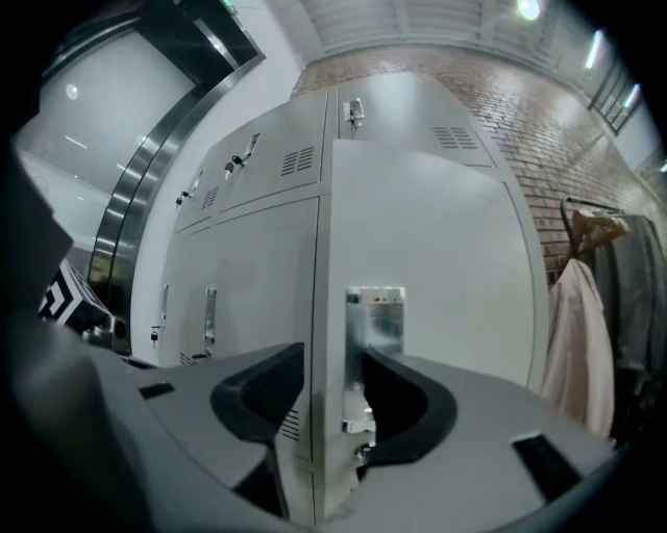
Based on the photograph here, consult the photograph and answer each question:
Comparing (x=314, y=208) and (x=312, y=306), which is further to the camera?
(x=314, y=208)

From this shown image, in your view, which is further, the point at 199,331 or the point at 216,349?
the point at 199,331

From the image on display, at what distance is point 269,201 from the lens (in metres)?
0.264

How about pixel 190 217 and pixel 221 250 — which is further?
pixel 190 217

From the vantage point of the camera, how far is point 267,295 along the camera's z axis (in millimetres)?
221

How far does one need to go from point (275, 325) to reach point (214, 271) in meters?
0.189

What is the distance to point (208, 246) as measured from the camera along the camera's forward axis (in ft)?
0.982

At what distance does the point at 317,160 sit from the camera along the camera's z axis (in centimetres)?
25.4

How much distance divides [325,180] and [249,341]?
0.285 metres

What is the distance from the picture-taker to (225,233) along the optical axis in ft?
0.939

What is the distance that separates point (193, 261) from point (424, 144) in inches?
21.40

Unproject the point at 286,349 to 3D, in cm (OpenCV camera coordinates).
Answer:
(-3.1, 5.5, 9.2)

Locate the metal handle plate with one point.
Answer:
(374, 311)

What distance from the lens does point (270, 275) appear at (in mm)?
227

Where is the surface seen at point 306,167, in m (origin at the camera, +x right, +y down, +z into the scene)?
(-0.048, -0.178, 0.258)

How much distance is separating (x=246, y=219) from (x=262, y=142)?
9.94 inches

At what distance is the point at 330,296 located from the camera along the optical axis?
0.635 ft

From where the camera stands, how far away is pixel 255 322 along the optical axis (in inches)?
8.59
